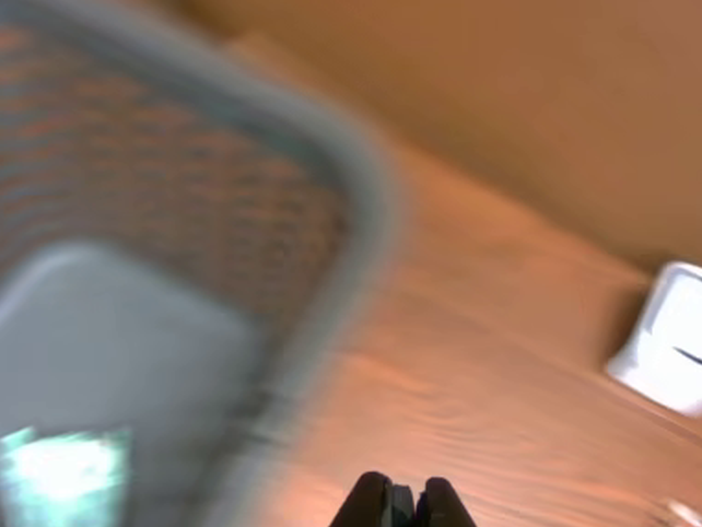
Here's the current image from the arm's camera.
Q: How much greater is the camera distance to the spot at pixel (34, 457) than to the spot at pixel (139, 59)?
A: 11.9 cm.
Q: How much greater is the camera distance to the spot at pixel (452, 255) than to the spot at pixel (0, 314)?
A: 14.5 cm.
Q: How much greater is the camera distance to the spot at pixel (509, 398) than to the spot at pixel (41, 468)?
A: 12.2 cm.
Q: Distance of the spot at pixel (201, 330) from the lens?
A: 52.3 cm or so.
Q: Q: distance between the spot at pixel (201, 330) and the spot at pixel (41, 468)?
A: I get 15.5 cm.
